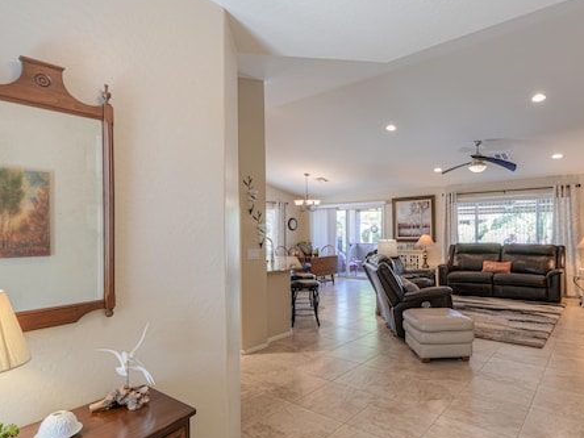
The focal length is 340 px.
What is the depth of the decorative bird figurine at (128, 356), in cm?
135.4
